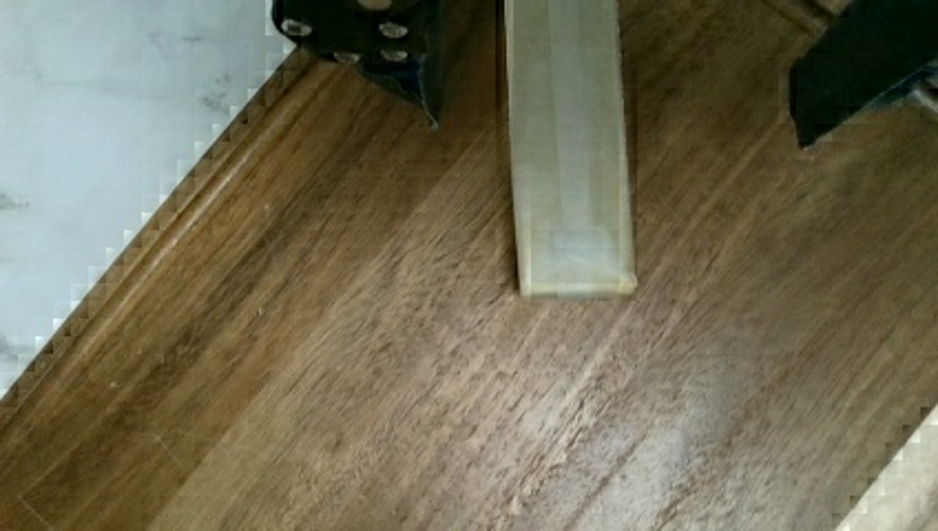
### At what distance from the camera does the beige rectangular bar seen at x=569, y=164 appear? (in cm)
I'd say 19.2 centimeters.

